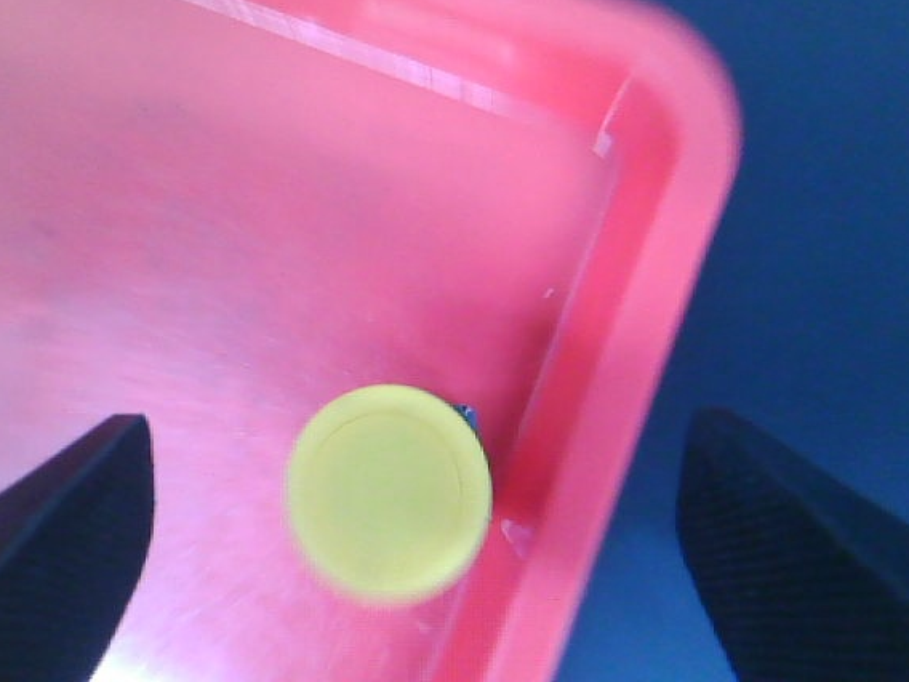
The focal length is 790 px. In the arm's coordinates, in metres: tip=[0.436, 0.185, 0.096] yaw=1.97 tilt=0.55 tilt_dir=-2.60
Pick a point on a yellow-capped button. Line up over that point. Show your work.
Yellow-capped button: pixel (389, 474)
Spot straight below the gripper: (425, 459)
Offset right in the picture ≈ -0.007 m
Offset up in the picture ≈ -0.003 m
Picture right, in the arm's axes = (cos(yaw), sin(yaw)) = (cos(1.97), sin(1.97)) = (-0.389, 0.921)
Picture up, in the arm's axes = (-sin(yaw), cos(yaw)) = (-0.921, -0.389)
Move = offset right × picture right + offset up × picture up = -0.007 × (-0.389, 0.921) + (-0.003) × (-0.921, -0.389) = (0.005, -0.005) m
New position = tip + move = (0.436, 0.185) + (0.005, -0.005) = (0.441, 0.180) m
Length of the move = √(0.005² + (-0.005)²) = 0.007 m
Lined up already (within 0.02 m)? 0.007 < 0.02, so yes
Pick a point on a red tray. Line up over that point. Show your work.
Red tray: pixel (247, 168)
Spot straight below the gripper: (425, 459)
Offset right in the picture ≈ -0.060 m
Offset up in the picture ≈ 0.081 m
Picture right, in the arm's axes = (cos(yaw), sin(yaw)) = (cos(1.97), sin(1.97)) = (-0.389, 0.921)
Picture up, in the arm's axes = (-sin(yaw), cos(yaw)) = (-0.921, -0.389)
Move = offset right × picture right + offset up × picture up = -0.060 × (-0.389, 0.921) + 0.081 × (-0.921, -0.389) = (-0.051, -0.087) m
New position = tip + move = (0.436, 0.185) + (-0.051, -0.087) = (0.385, 0.098) m
Length of the move = √((-0.051)² + (-0.087)²) = 0.101 m
Lined up already (within 0.02 m)? 0.101 ≥ 0.02, so no
